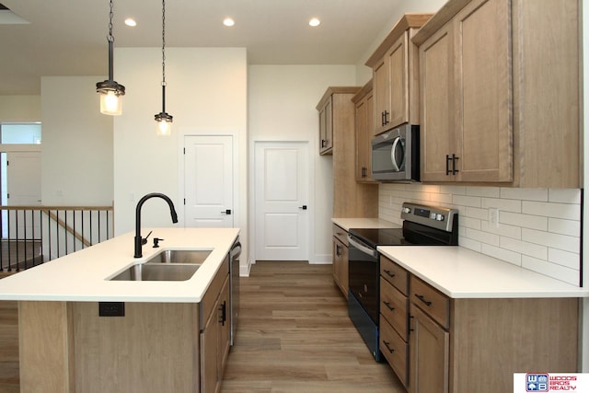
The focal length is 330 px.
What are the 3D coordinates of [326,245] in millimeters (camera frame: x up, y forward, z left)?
(-814, 5473, -530)

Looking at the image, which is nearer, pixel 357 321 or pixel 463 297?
pixel 463 297

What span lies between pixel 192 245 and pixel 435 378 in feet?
5.75

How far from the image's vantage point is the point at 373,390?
2143 millimetres

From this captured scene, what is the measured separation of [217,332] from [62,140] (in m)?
5.73

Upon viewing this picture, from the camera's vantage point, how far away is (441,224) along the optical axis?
246 cm

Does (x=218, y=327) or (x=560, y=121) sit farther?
(x=218, y=327)

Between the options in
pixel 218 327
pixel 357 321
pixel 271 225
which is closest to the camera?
pixel 218 327

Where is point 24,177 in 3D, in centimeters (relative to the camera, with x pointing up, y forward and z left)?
(42, 721, 594)

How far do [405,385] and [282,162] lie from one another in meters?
4.01

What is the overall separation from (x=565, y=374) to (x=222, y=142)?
14.0 ft

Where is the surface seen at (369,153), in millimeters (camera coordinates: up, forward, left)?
(490, 3713, -849)

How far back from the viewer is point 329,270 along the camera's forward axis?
508 cm

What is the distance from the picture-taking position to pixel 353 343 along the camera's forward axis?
2756 mm

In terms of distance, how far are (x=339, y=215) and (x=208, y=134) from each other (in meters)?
2.18

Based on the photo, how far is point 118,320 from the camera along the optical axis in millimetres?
1489

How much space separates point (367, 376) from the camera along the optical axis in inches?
90.4

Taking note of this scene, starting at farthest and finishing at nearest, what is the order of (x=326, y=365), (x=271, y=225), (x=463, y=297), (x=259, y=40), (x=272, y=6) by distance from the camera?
(x=271, y=225), (x=259, y=40), (x=272, y=6), (x=326, y=365), (x=463, y=297)

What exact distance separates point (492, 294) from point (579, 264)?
1.42ft

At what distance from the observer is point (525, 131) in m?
1.45

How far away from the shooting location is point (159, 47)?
15.2ft

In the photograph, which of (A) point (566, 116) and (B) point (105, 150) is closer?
(A) point (566, 116)

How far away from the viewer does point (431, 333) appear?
1.63m
